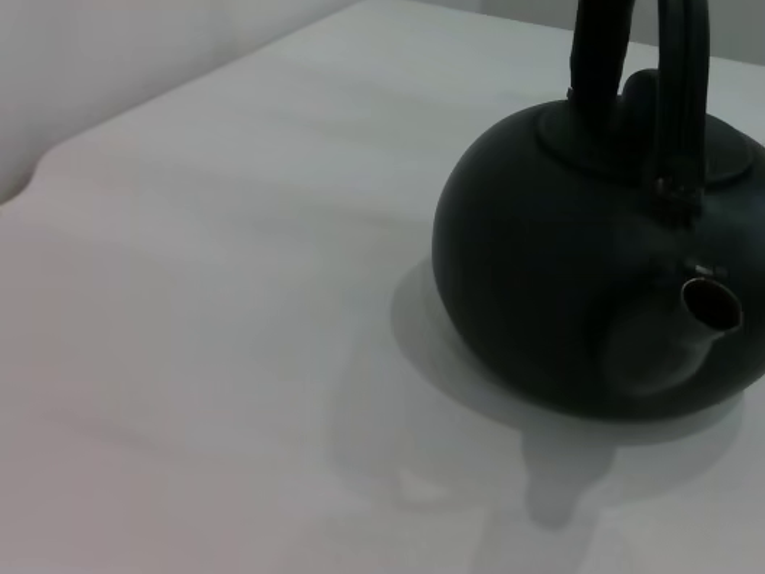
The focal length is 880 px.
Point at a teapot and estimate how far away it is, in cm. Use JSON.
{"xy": [581, 293], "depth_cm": 25.8}
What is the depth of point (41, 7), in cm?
43.0
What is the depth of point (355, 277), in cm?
36.9
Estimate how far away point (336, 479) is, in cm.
27.0
